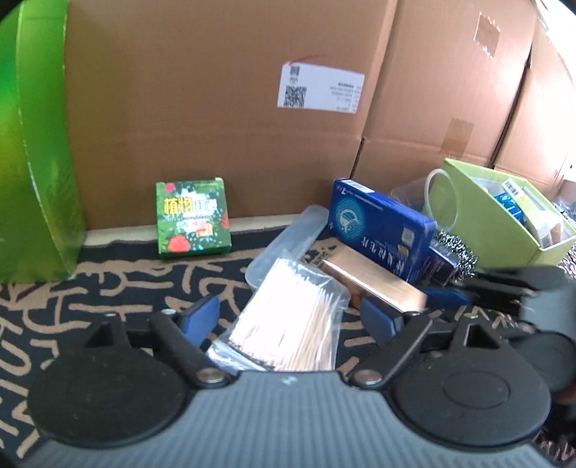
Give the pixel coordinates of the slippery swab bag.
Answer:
(288, 324)

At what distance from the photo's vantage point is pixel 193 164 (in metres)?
0.22

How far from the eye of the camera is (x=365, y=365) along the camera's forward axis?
2.48 inches

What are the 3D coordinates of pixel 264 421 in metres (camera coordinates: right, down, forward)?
(-0.005, 0.040, 0.046)

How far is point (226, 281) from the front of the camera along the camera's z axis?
19.8 cm

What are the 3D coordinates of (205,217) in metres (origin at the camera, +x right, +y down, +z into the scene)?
(-0.068, -0.013, 0.214)

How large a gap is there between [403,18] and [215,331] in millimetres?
314

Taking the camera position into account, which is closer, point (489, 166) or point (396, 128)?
point (396, 128)

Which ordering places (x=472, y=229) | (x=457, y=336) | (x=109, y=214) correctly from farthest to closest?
(x=472, y=229) → (x=109, y=214) → (x=457, y=336)

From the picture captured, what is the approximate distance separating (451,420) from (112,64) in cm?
25.1

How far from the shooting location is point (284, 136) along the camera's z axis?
230 mm

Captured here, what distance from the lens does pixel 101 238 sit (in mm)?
206

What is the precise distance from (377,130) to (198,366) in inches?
10.70

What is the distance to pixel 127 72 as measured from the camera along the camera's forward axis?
0.473ft

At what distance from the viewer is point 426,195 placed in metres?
0.24

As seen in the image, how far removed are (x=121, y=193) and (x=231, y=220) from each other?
0.11 m

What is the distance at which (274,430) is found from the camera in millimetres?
44
